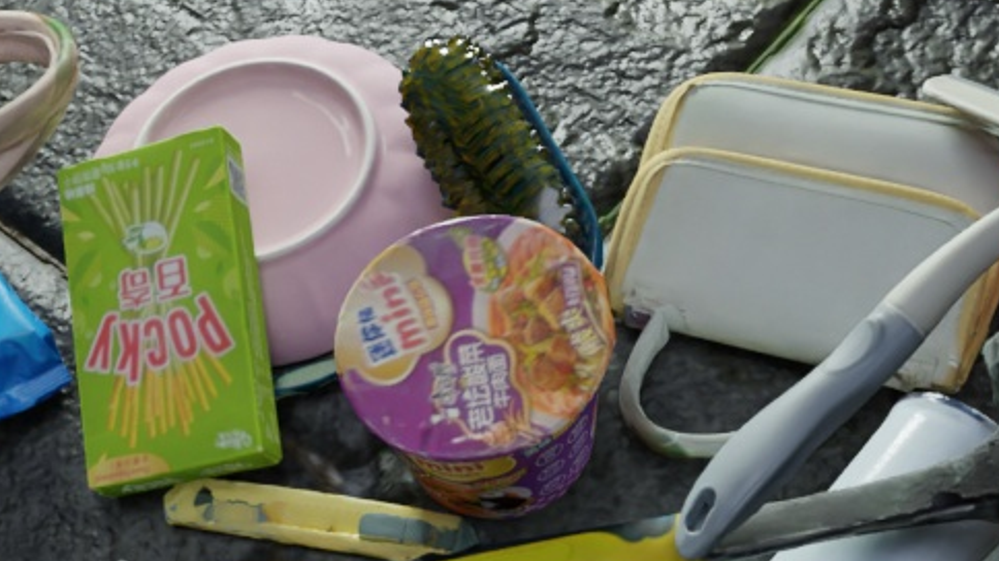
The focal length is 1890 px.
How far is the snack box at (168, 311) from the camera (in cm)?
85.7
